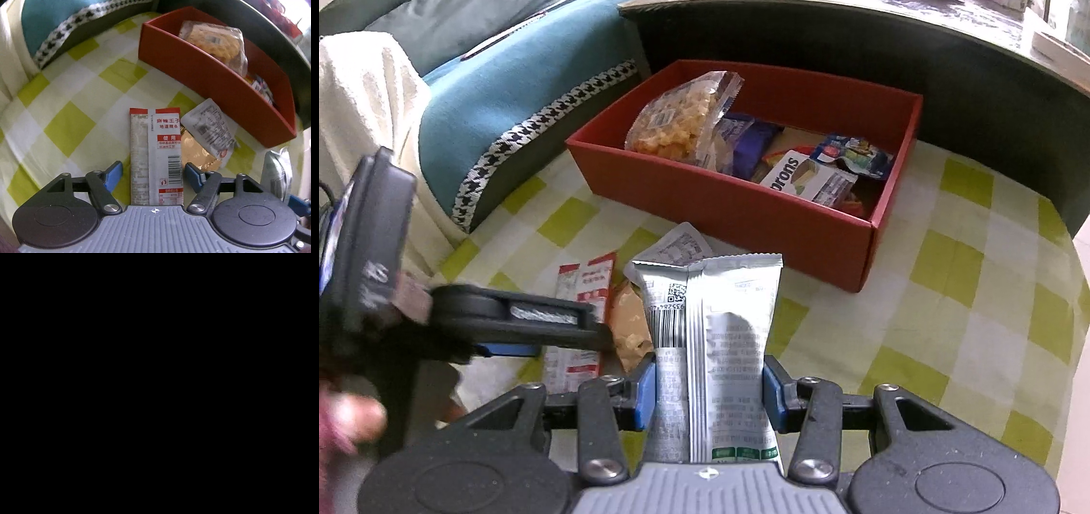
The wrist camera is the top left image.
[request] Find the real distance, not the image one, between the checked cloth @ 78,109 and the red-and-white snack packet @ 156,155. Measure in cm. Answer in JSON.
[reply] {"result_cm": 11.8}
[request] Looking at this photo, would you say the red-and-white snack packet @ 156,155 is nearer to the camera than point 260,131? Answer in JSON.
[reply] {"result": true}
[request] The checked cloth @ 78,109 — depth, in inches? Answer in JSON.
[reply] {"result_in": 6.7}
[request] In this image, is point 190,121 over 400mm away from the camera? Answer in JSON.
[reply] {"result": false}
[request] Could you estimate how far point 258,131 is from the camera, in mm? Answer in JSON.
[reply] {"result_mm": 193}
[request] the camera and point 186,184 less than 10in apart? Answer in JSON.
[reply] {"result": true}
